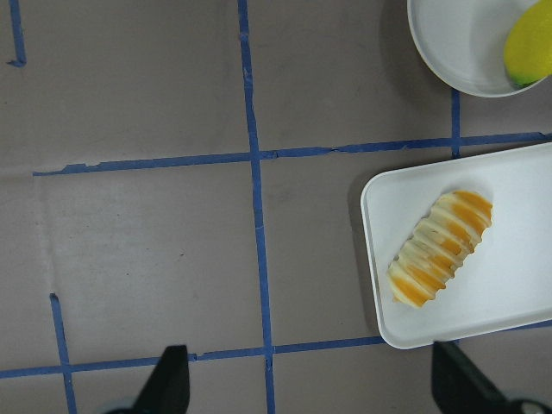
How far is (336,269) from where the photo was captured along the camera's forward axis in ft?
1.58

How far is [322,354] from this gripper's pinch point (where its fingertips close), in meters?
0.36

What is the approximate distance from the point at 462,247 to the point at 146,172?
36.3 centimetres

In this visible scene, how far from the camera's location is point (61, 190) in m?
0.45

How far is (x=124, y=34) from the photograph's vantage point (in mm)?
434

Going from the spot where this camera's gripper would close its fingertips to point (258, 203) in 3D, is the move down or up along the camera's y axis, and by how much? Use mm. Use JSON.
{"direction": "up", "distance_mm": 61}

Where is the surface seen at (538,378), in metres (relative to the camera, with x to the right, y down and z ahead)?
(0.339, 0.223, 0.518)

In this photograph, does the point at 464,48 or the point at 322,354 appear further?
the point at 322,354

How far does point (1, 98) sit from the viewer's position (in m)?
0.44

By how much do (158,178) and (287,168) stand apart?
5.83 inches

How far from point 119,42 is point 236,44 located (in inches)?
4.99

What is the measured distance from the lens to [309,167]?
46.4cm

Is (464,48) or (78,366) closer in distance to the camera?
(464,48)

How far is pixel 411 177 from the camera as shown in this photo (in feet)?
1.54

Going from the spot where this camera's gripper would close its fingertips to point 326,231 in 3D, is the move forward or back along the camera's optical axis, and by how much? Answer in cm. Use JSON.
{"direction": "forward", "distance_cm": 31.5}

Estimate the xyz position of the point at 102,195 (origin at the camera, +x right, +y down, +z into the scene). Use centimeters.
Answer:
(-19.9, -1.3, 45.6)

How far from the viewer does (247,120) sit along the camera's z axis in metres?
0.45

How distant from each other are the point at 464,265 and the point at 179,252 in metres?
0.34

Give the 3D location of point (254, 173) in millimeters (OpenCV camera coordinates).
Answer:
(-27, -38, 462)

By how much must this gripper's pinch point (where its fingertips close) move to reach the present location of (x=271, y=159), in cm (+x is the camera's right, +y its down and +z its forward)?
(-1.9, -11.3, 30.0)

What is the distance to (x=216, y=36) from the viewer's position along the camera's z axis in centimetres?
43.9

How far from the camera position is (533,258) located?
0.49 metres

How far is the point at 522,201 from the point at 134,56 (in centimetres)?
48.0

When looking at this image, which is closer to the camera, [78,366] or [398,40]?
[398,40]

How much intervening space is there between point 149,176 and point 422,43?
1.101ft
